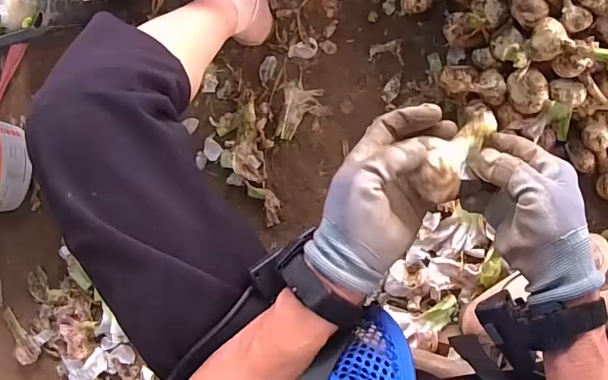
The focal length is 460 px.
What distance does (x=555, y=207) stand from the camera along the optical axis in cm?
27.3

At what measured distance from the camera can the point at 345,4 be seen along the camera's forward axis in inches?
25.17

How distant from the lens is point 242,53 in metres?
0.69

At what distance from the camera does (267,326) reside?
323 mm

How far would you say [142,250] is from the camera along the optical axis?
31.4 cm

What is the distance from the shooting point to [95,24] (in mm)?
360

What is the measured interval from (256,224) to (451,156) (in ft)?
1.30

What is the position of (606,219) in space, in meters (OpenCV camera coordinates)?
(0.439, 0.045, 0.559)

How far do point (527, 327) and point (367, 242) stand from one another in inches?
5.56

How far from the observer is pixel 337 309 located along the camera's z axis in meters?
0.34

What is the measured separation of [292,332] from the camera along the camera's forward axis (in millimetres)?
320

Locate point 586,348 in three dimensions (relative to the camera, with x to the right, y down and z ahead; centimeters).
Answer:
(19.4, 11.6, 26.2)

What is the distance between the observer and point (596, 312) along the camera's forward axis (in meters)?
0.27

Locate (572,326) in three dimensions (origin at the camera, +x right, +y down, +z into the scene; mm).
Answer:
(182, 98, 265)

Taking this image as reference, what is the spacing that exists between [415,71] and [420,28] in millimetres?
69

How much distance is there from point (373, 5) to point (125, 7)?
0.43 m
